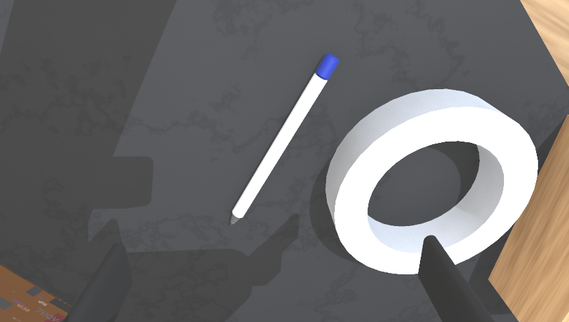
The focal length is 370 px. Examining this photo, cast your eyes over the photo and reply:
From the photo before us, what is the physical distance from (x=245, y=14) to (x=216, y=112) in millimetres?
49

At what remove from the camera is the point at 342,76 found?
18.4 centimetres

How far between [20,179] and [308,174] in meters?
0.154

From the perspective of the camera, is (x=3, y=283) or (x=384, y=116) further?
(x=3, y=283)

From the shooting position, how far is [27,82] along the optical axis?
0.557 feet

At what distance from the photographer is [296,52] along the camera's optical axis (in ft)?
0.575

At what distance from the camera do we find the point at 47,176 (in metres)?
0.196

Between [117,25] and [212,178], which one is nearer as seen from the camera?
[117,25]

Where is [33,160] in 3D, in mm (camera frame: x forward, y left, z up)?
(190, 129, 0)

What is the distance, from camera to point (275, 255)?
9.56 inches

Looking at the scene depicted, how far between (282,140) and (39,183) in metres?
0.132

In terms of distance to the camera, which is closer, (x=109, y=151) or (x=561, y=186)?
(x=109, y=151)

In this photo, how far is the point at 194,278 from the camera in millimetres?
246

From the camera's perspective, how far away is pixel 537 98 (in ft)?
0.663

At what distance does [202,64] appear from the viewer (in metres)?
0.174

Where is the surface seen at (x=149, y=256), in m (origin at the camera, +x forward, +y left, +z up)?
(0.232, 0.085, -0.060)

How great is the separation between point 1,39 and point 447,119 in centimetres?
20.3

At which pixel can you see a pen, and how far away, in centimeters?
[285,135], 18.9 centimeters
